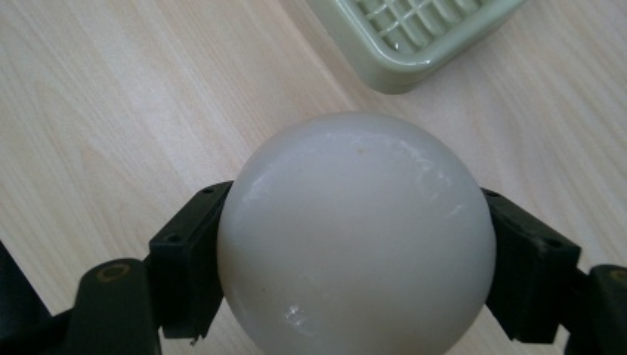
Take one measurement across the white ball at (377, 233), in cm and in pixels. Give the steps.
Real span ~ 6.4 cm
Edge pixels: (219, 233), (493, 233)
Span in the image = 493 - 219 = 274 px
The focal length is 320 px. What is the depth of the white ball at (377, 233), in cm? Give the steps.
Distance = focal length * real span / span in the image = 320 * 6.4 / 274 = 7.5 cm
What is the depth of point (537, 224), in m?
0.072
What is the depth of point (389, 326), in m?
0.070
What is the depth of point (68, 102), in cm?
17.1
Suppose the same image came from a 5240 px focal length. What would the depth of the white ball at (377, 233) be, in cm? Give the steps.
Distance = focal length * real span / span in the image = 5240 * 6.4 / 274 = 122.4 cm
